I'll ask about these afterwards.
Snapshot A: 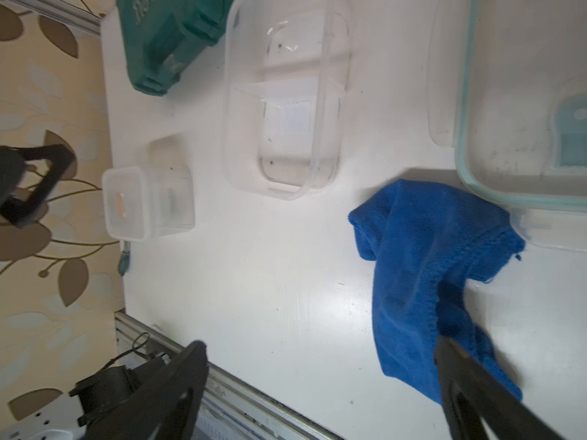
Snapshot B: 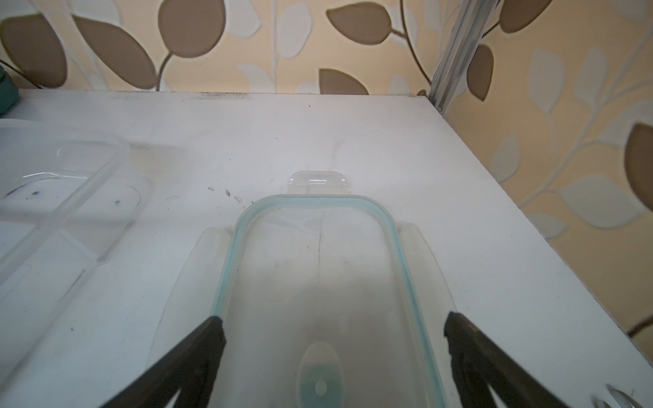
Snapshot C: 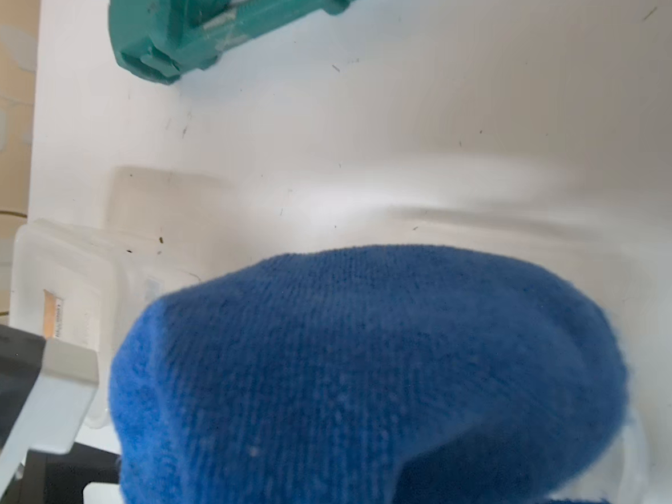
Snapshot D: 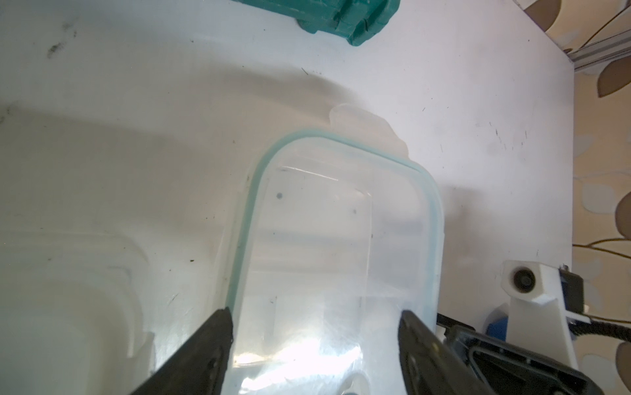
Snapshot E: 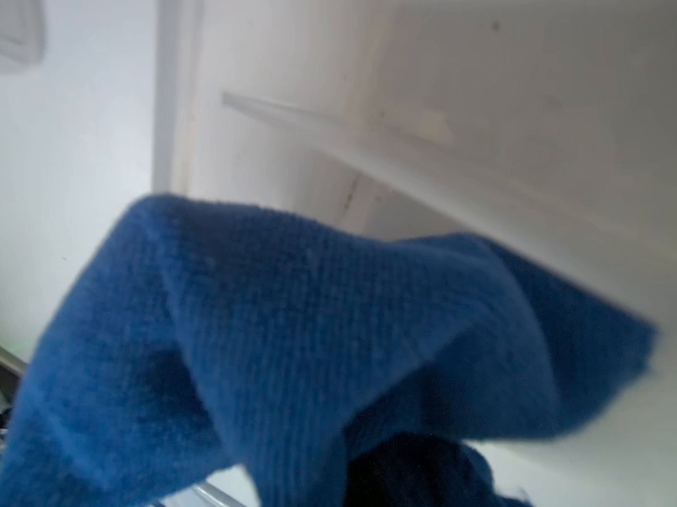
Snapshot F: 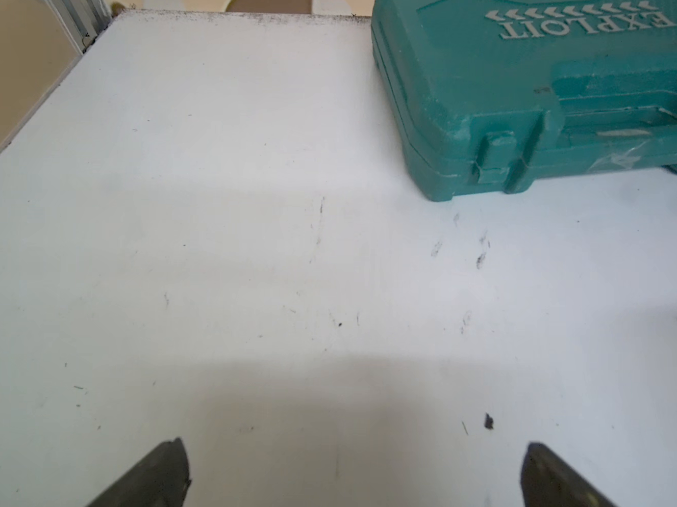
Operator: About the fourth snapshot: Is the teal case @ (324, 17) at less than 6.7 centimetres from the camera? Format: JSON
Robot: {"result": false}
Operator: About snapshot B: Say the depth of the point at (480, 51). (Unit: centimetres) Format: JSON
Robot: {"result_cm": 33.1}
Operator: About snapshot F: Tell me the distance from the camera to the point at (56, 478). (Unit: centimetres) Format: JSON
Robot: {"result_cm": 13.6}
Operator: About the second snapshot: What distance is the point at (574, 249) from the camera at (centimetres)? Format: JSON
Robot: {"result_cm": 23.9}
